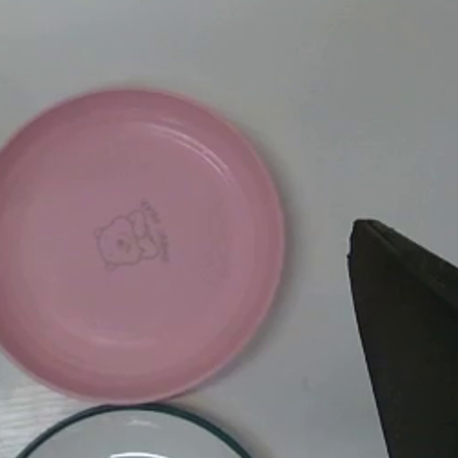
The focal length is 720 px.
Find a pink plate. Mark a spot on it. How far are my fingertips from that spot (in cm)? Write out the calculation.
Where the fingertips would meet: pixel (142, 235), depth ≈ 14.9 cm
Pink plate: pixel (128, 220), depth ≈ 46.7 cm
Ahead = object depth - fingertip depth = 46.7 - 14.9 = 31.8 cm
Right of the fingertips ≈ -2.2 cm
Down from the fingertips ≈ 3.1 cm
Total distance = √(ahead² + right² + down²) = √(31.8² + (-2.2)² + 3.1²) = 32.0 cm
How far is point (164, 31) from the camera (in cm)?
51.7
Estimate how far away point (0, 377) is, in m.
0.440
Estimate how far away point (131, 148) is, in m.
0.482
